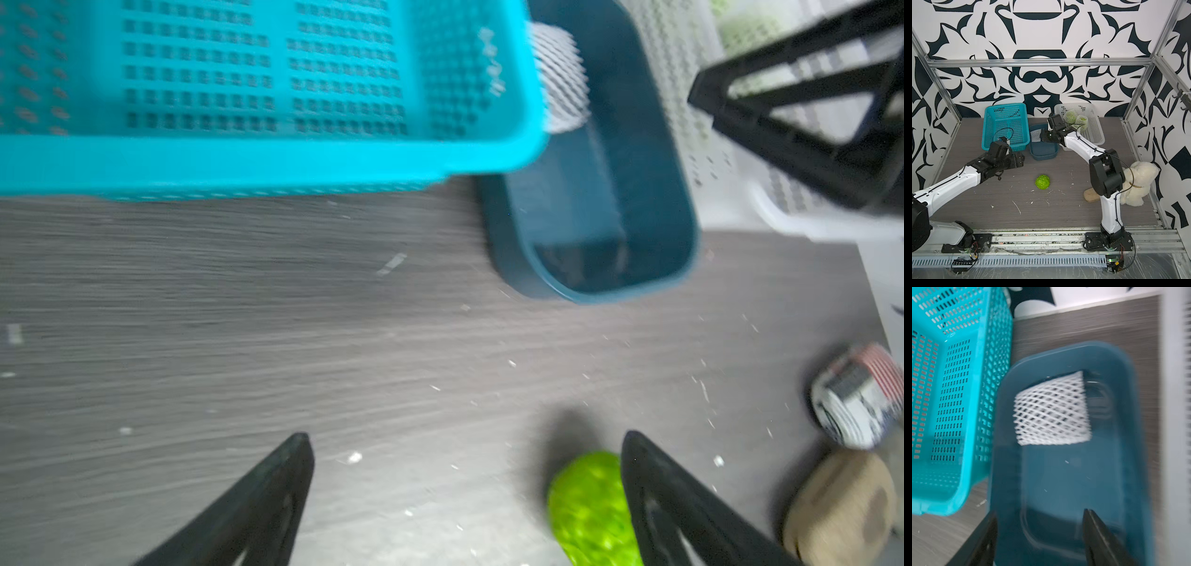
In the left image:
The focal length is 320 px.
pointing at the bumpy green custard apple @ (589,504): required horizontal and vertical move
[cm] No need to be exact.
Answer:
8cm right, 11cm down
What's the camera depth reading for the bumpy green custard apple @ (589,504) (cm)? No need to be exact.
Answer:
19cm
